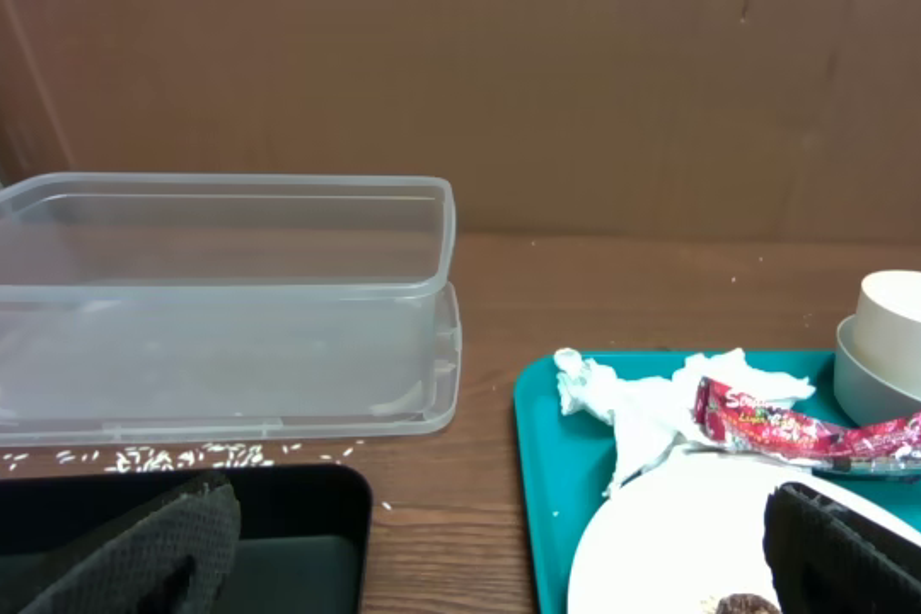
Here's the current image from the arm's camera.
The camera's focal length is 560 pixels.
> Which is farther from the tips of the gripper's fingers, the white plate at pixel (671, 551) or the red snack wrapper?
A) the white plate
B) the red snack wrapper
B
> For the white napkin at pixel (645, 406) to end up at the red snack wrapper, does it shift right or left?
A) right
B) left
A
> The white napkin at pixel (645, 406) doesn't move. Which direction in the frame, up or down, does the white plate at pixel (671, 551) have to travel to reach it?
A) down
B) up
B
